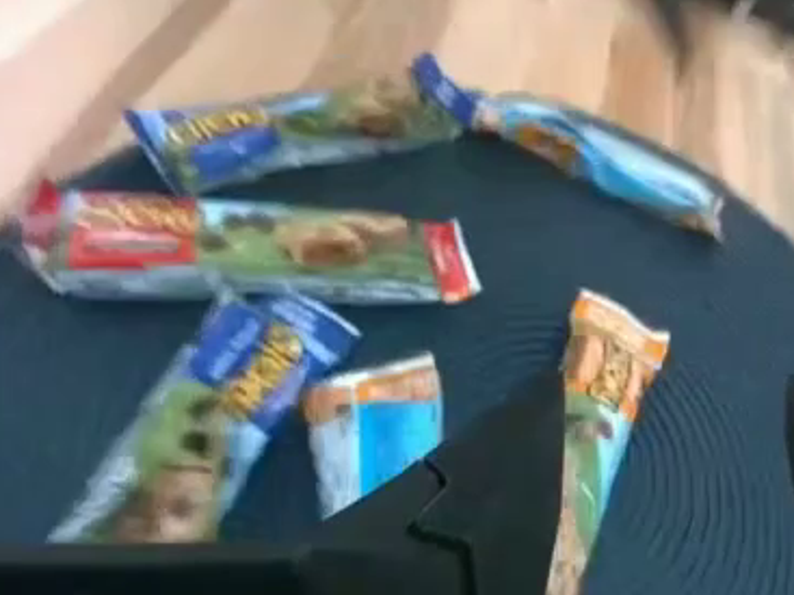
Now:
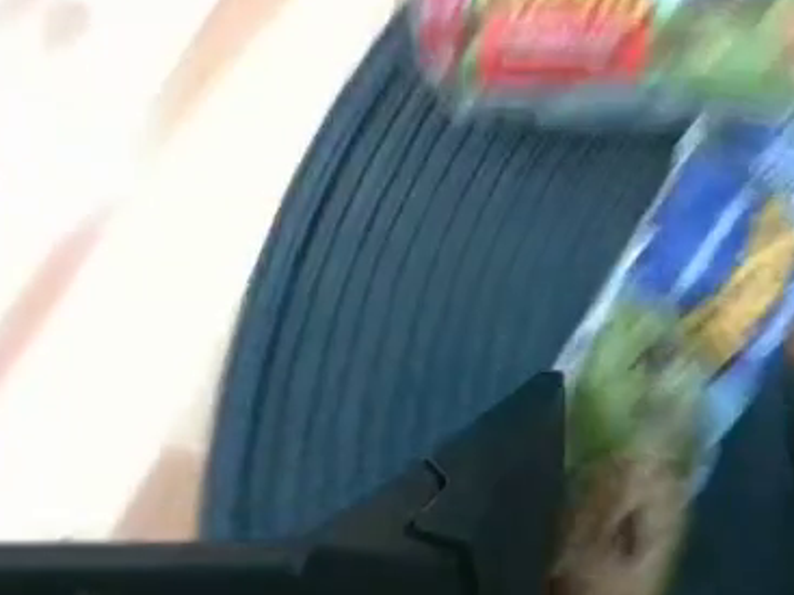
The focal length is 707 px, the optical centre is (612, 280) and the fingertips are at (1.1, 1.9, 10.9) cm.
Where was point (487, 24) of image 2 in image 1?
[75, 235]
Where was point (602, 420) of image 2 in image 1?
[160, 447]
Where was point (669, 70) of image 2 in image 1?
[208, 260]
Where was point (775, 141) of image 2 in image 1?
[280, 300]
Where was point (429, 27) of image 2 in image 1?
[30, 236]
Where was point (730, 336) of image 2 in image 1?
[253, 399]
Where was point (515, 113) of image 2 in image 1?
[101, 284]
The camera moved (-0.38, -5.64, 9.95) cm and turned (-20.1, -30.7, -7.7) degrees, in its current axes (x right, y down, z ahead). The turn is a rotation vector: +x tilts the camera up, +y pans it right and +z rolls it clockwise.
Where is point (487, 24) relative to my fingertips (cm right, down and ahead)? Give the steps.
In image 1: (75, 235)
Lens distortion: small
Without the rotation = (75, 235) rotated by (20.1, 30.7, 7.7) degrees = (535, -39)
Parallax in y = -39 - 24 = -63 px
Pixels from centre = -39 - 280 = -319 px
Depth = (focal length * move down - pixels from centre * move ahead) / parallax = (707 * (-5.64) - (-319) * 9.95) / (-63) = (-3987.48 - (-3174.05)) / (-63) = -813.43 / (-63) = 12.9 cm
Right of the camera = (x - centre x) * depth / focal length = (487 - 612) * 12.9 / 707 = -2.3 cm
Down from the camera = (y - centre y) * depth / focal length = (24 - 280) * 12.9 / 707 = -4.7 cm
From the fingertips = (right, down, depth) - fingertips = (-2.3, -4.7, 12.9) - (1.1, 1.9, 10.9) = (-3.4, -6.6, 2.0) cm
If I closed now, would that point be between the fingertips? no
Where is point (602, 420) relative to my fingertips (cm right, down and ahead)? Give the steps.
In image 1: (160, 447)
Lens distortion: small
Without the rotation = (160, 447) rotated by (20.1, 30.7, 7.7) degrees = (593, 156)
Parallax in y = 156 - 420 = -264 px
Pixels from centre = 156 - 280 = -124 px
Depth = (focal length * move down - pixels from centre * move ahead) / parallax = (707 * (-5.64) - (-124) * 9.95) / (-264) = (-3987.48 - (-1233.8)) / (-264) = -2753.68 / (-264) = 10.4 cm
Right of the camera = (x - centre x) * depth / focal length = (602 - 612) * 10.4 / 707 = -0.1 cm
Down from the camera = (y - centre y) * depth / focal length = (420 - 280) * 10.4 / 707 = 2.1 cm
From the fingertips = (right, down, depth) - fingertips = (-0.1, 2.1, 10.4) - (1.1, 1.9, 10.9) = (-1.2, 0.2, -0.5) cm
If I closed now, would that point be between the fingertips? yes
